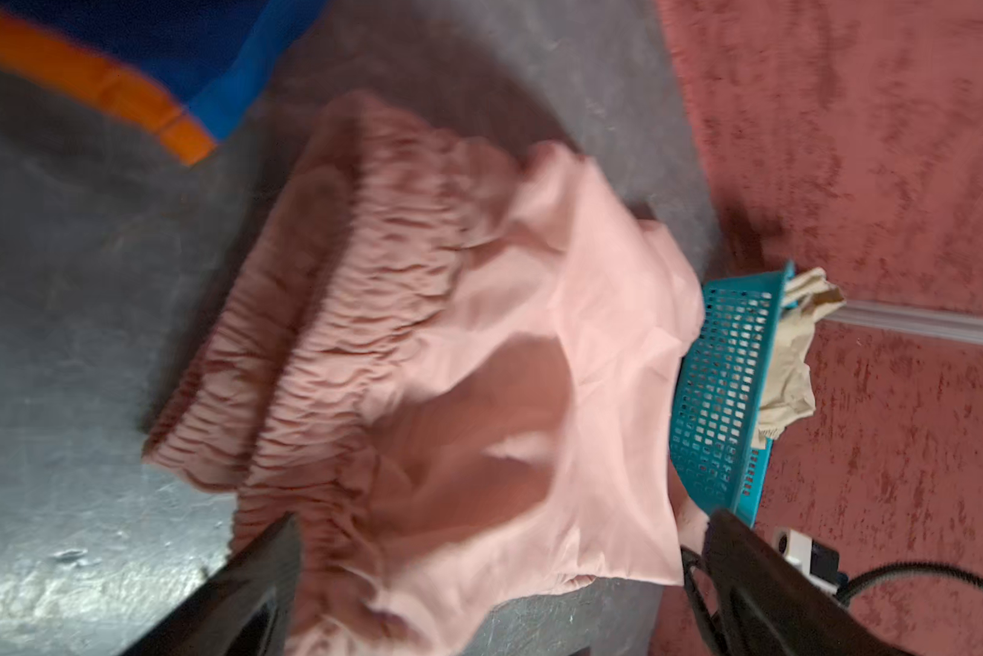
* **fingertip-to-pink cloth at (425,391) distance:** 2.7 inches
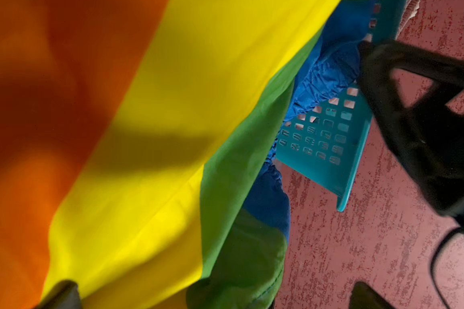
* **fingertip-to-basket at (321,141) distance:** 8.4 inches
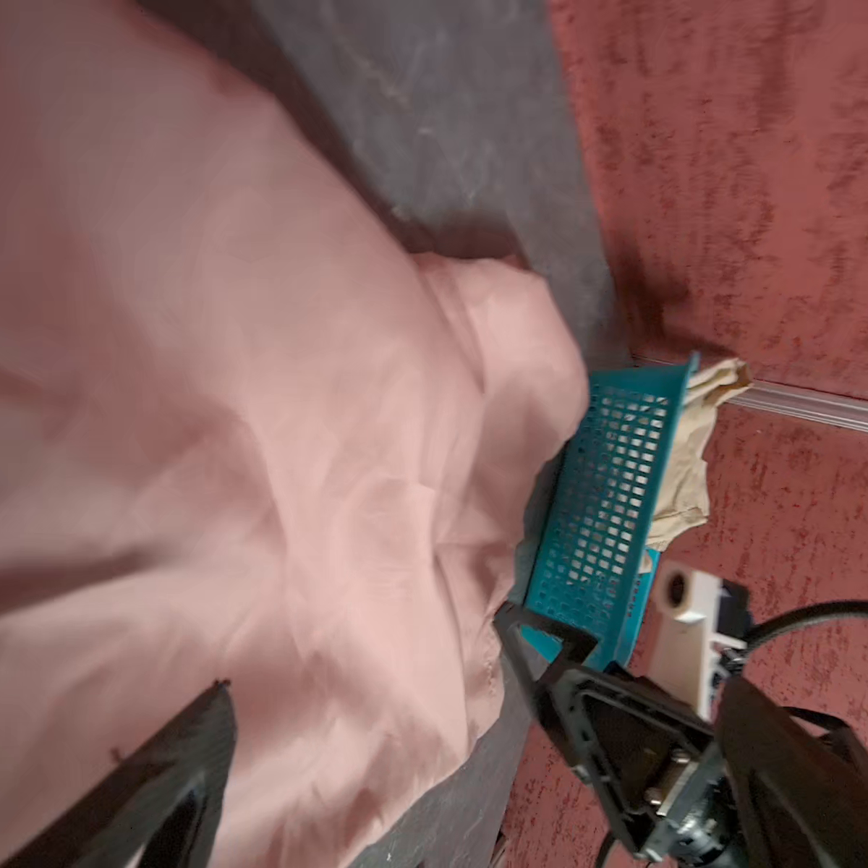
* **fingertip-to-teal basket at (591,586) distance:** 16.2 inches
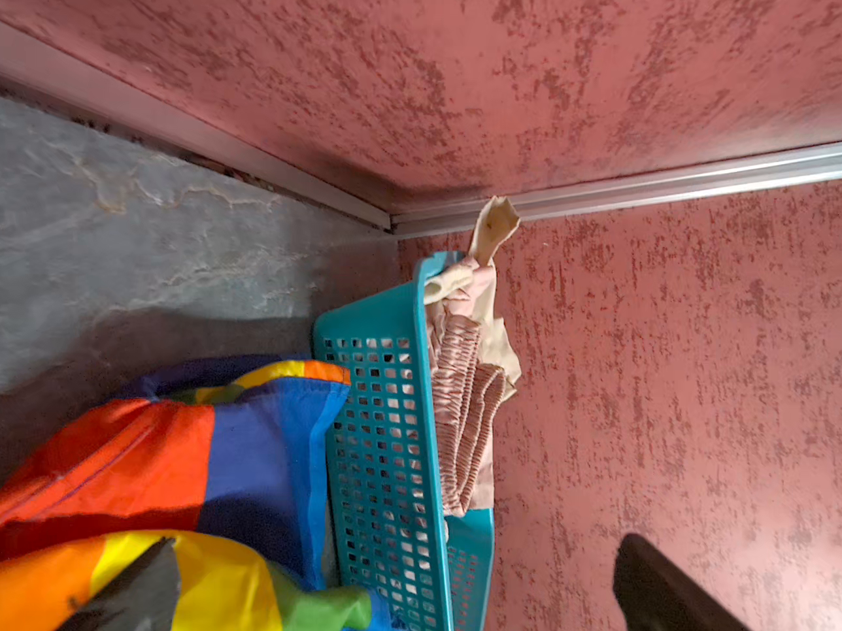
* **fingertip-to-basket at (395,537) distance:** 10.7 inches
